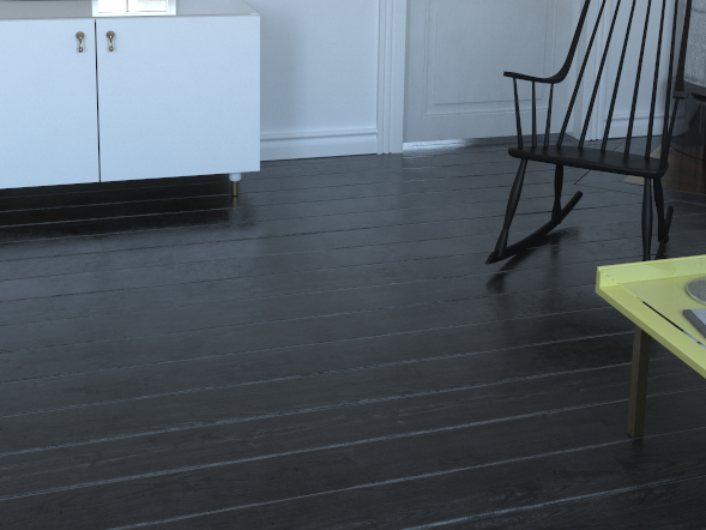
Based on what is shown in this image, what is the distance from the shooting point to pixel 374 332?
309 cm

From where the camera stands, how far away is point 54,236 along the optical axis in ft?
12.4

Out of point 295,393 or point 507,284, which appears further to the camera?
point 507,284

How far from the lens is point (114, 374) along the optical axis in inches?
112

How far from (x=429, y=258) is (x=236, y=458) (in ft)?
4.37

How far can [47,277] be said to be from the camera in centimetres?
344

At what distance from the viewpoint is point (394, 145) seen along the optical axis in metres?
4.84

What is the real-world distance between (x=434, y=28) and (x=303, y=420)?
8.64 ft

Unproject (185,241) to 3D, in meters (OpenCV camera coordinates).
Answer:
(-0.58, -0.09, 3.75)

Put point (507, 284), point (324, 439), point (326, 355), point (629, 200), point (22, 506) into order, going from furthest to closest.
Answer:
1. point (629, 200)
2. point (507, 284)
3. point (326, 355)
4. point (324, 439)
5. point (22, 506)

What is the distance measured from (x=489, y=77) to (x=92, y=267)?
2.24 metres

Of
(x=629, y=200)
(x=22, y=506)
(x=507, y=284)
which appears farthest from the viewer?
(x=629, y=200)

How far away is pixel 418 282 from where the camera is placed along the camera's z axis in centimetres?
343

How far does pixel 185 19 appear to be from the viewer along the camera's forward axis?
12.6ft

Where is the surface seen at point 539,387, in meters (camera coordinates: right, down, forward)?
(0.48, 0.31, 2.79)

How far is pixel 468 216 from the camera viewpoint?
4.03m

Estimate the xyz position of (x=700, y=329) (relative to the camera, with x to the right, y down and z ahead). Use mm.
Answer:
(3357, 617, 10326)

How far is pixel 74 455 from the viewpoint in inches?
98.3

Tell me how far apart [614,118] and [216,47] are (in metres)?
2.17

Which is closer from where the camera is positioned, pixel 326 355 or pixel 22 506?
pixel 22 506

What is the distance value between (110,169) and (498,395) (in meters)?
1.89

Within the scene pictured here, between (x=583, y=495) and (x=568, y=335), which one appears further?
(x=568, y=335)

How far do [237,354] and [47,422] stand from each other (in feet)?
1.76
